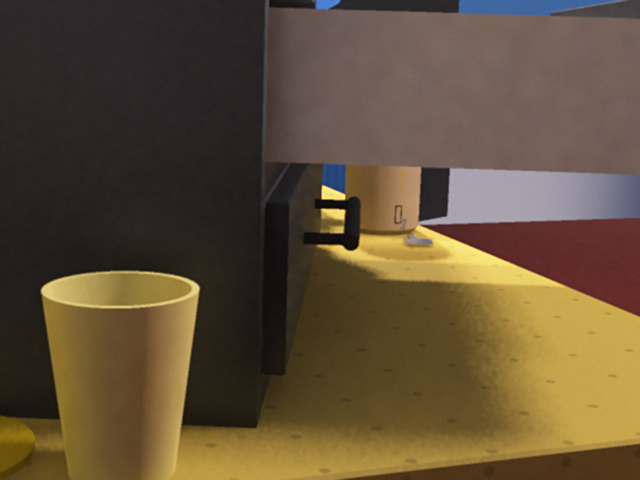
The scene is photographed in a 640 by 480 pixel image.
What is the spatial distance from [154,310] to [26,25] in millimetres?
157

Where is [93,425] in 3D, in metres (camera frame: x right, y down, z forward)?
(-0.093, 0.076, 0.422)

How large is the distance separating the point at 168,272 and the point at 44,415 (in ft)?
0.317

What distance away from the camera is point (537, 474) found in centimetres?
48.9

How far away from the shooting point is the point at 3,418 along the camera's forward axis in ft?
1.630

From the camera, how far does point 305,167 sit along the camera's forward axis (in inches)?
25.85

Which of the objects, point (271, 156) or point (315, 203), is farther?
point (315, 203)

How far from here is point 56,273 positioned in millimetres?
495

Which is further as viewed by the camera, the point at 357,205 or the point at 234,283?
the point at 357,205

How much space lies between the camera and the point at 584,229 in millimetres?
5802

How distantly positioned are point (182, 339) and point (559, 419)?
0.213m

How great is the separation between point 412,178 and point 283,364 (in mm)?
523

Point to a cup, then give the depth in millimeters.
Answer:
(120, 370), 414 millimeters

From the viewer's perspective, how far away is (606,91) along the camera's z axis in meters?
0.495

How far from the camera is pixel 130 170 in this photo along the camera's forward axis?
484mm

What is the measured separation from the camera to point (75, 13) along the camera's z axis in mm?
471

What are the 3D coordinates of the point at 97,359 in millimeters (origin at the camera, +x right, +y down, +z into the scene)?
(-89, 48, 412)

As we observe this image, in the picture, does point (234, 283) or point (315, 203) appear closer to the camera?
point (234, 283)
